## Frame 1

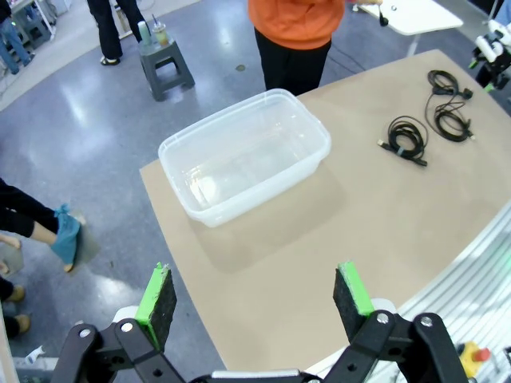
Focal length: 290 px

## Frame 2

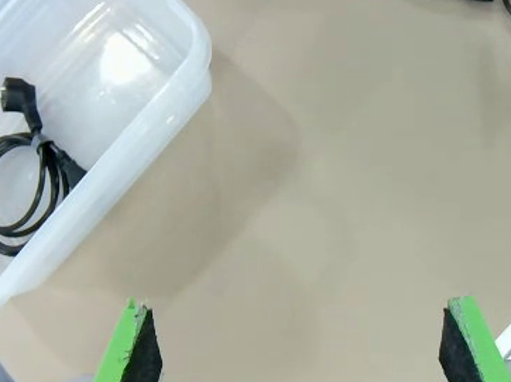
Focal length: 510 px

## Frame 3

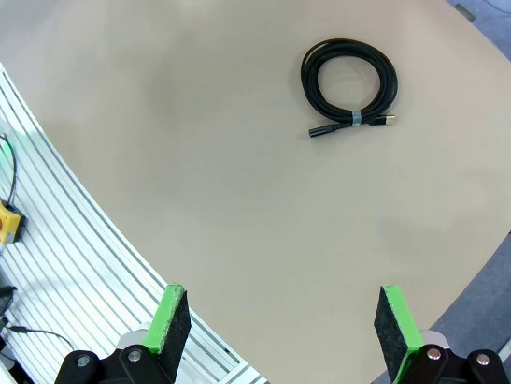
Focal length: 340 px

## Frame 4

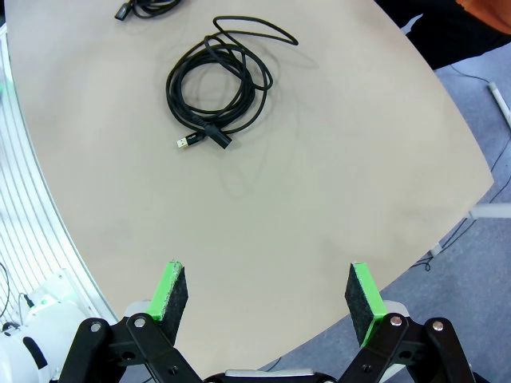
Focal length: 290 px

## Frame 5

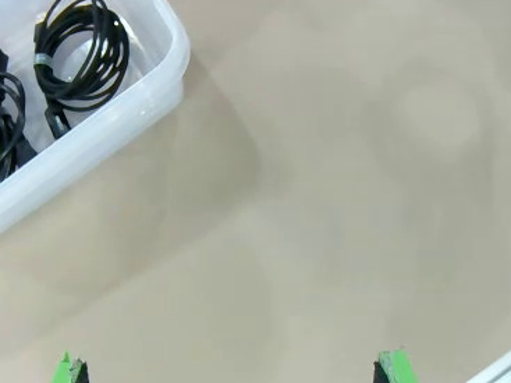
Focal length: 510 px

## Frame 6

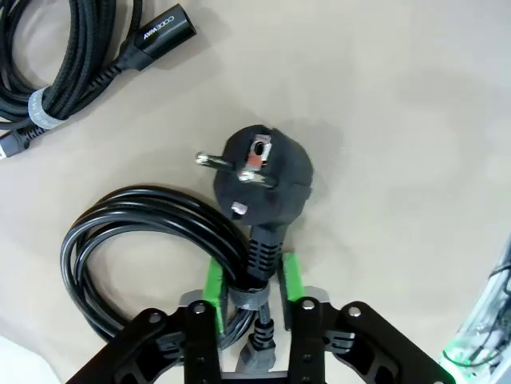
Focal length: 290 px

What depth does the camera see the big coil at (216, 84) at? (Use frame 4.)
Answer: It's roughly 0.37 meters from the lens.
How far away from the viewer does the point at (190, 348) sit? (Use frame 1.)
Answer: About 1.27 meters.
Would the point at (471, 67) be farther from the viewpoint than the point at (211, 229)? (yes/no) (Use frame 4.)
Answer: yes
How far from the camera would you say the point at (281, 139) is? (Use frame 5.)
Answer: Looks like 0.46 meters.
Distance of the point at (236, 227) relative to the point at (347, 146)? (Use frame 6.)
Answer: They're about 0.07 meters apart.
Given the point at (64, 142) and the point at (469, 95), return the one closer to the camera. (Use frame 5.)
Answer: Going with the point at (64, 142).
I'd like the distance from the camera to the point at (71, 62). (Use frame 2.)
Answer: That's 0.51 meters.
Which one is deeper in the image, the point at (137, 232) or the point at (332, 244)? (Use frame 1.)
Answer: The farther one is the point at (137, 232).
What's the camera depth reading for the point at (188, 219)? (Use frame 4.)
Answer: About 0.36 meters.
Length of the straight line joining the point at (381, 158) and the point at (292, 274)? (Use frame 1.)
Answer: I'd say 0.37 meters.
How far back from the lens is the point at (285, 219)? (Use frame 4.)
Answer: 0.36 meters.
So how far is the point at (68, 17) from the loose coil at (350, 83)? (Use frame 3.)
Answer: Looks like 0.51 meters.
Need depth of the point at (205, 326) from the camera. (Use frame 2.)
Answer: Maybe 0.47 meters.
